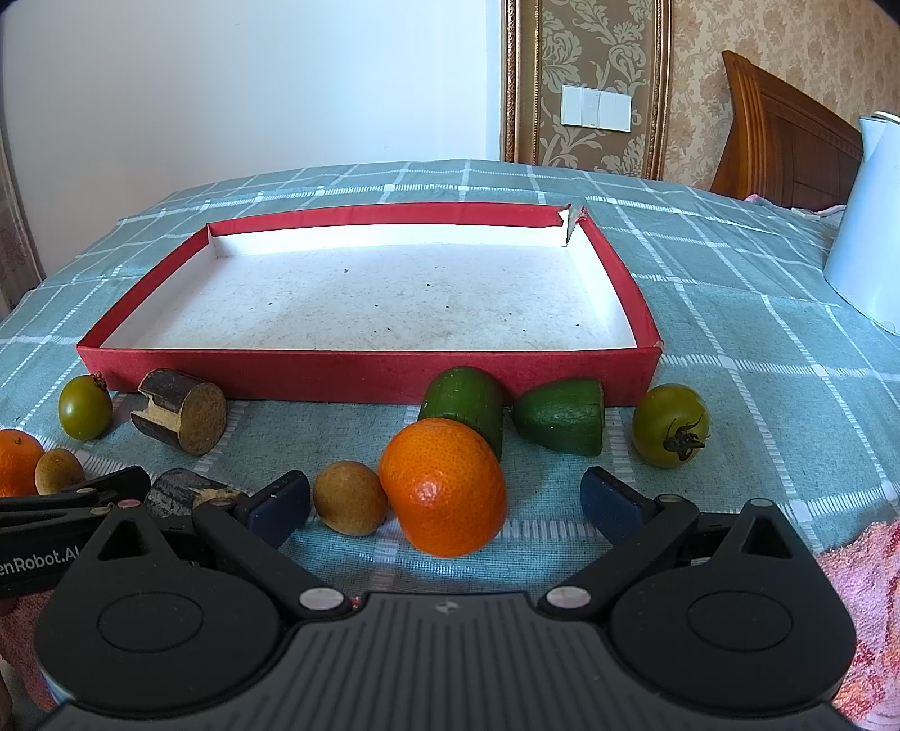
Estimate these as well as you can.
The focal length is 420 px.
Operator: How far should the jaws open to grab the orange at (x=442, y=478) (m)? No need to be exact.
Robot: Close to 0.03 m.
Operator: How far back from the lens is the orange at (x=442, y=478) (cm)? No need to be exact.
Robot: I'd say 11 cm.
